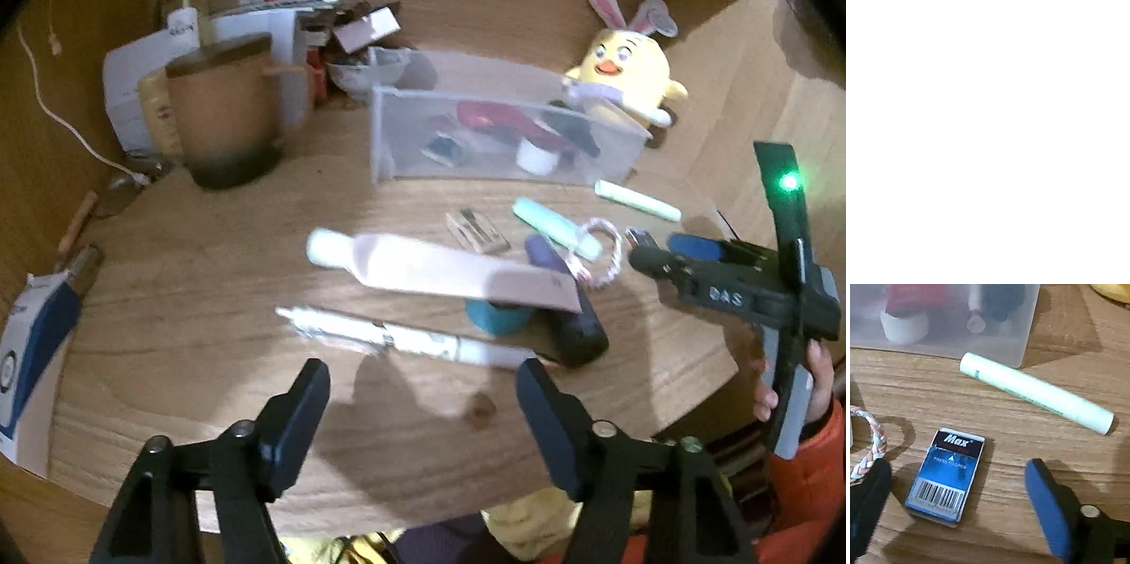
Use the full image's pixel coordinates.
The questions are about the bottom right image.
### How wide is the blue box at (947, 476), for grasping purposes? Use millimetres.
Probably around 28 millimetres.

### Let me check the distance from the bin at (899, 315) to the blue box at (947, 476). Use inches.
My estimate is 4.5 inches.

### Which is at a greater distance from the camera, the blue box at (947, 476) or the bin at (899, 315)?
The bin.

